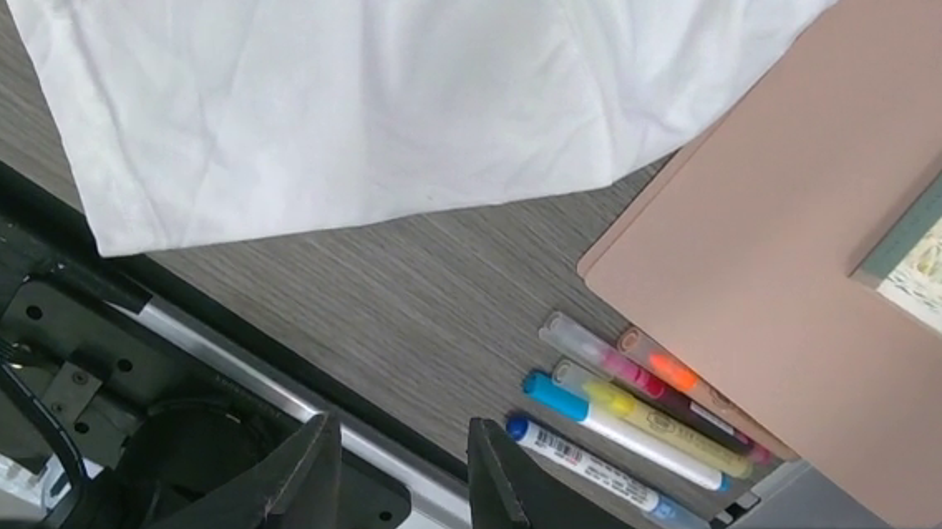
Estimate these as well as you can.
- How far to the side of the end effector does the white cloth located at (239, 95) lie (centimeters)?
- 6.0 centimeters left
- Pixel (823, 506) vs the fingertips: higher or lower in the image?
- Lower
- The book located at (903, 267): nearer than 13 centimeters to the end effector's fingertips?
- No
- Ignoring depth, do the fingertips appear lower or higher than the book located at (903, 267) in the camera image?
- Lower
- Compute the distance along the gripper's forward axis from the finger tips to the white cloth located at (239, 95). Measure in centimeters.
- 13.6 centimeters
